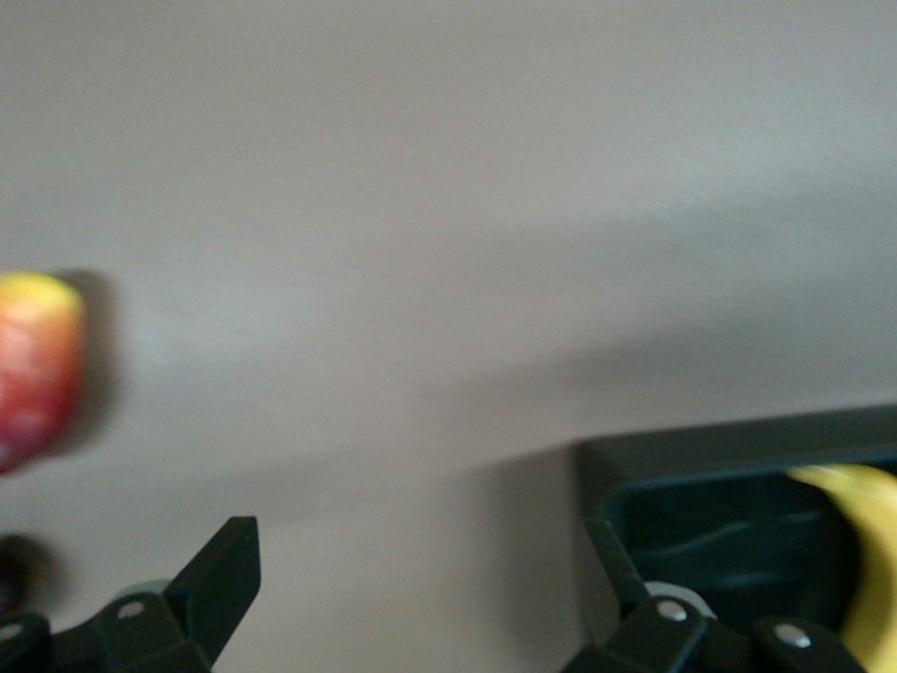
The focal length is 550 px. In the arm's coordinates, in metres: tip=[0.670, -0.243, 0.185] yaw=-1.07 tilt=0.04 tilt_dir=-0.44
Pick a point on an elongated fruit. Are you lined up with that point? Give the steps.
Elongated fruit: pixel (42, 309)
Spot straight below the gripper: (428, 420)
Error right in the image ≈ -0.207 m
Error up in the image ≈ 0.077 m
Image right, in the arm's axes = (cos(yaw), sin(yaw)) = (cos(-1.07), sin(-1.07)) = (0.480, -0.877)
Image up, in the arm's axes = (-sin(yaw), cos(yaw)) = (0.877, 0.480)
Move = error right * image right + error up * image up = -0.207 * (0.480, -0.877) + 0.077 * (0.877, 0.480) = (-0.032, 0.218) m
Goal = tip + move = (0.670, -0.243) + (-0.032, 0.218) = (0.638, -0.025) m
Length of the move = sqrt((-0.032)^2 + 0.218^2) = 0.220 m
Lined up (within 0.02 m)? 0.220 >= 0.02, so no
